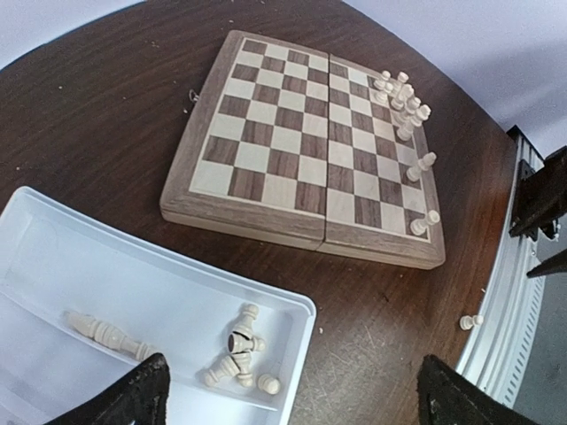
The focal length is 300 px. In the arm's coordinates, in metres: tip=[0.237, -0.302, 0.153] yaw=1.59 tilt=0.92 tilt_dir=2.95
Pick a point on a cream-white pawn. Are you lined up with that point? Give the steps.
Cream-white pawn: pixel (418, 226)
Where the gripper would land if lowered straight down: (247, 366)
Offset right in the image ≈ 0.160 m
Offset up in the image ≈ 0.129 m
Image right, in the arm's axes = (cos(yaw), sin(yaw)) = (cos(1.59), sin(1.59)) = (-0.019, 1.000)
Image up, in the arm's axes = (-sin(yaw), cos(yaw)) = (-1.000, -0.019)
Move = offset right × image right + offset up × image up = 0.160 × (-0.019, 1.000) + 0.129 × (-1.000, -0.019) = (-0.132, 0.158) m
Goal = tip + move = (0.237, -0.302) + (-0.132, 0.158) = (0.105, -0.144) m
Distance to move = √((-0.132)² + 0.158²) = 0.206 m
Lined up (within 0.02 m)? 0.206 ≥ 0.02, so no
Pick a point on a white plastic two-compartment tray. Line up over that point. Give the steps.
White plastic two-compartment tray: pixel (66, 261)
Where the gripper would land if lowered straight down: (247, 366)
Offset right in the image ≈ -0.163 m
Offset up in the image ≈ 0.064 m
Image right, in the arm's axes = (cos(yaw), sin(yaw)) = (cos(1.59), sin(1.59)) = (-0.019, 1.000)
Image up, in the arm's axes = (-sin(yaw), cos(yaw)) = (-1.000, -0.019)
Move = offset right × image right + offset up × image up = -0.163 × (-0.019, 1.000) + 0.064 × (-1.000, -0.019) = (-0.061, -0.164) m
Goal = tip + move = (0.237, -0.302) + (-0.061, -0.164) = (0.176, -0.466) m
Distance to move = √((-0.061)² + (-0.164)²) = 0.175 m
Lined up to begin with (within 0.02 m)? 0.175 ≥ 0.02, so no
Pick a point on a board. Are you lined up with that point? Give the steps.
Board: pixel (292, 158)
Where the gripper would land if lowered straight down: (247, 366)
Offset right in the image ≈ 0.030 m
Offset up in the image ≈ 0.186 m
Image right, in the arm's axes = (cos(yaw), sin(yaw)) = (cos(1.59), sin(1.59)) = (-0.019, 1.000)
Image up, in the arm's axes = (-sin(yaw), cos(yaw)) = (-1.000, -0.019)
Move = offset right × image right + offset up × image up = 0.030 × (-0.019, 1.000) + 0.186 × (-1.000, -0.019) = (-0.187, 0.026) m
Goal = tip + move = (0.237, -0.302) + (-0.187, 0.026) = (0.050, -0.276) m
Distance to move = √((-0.187)² + 0.026²) = 0.189 m
Lined up (within 0.02 m)? 0.189 ≥ 0.02, so no
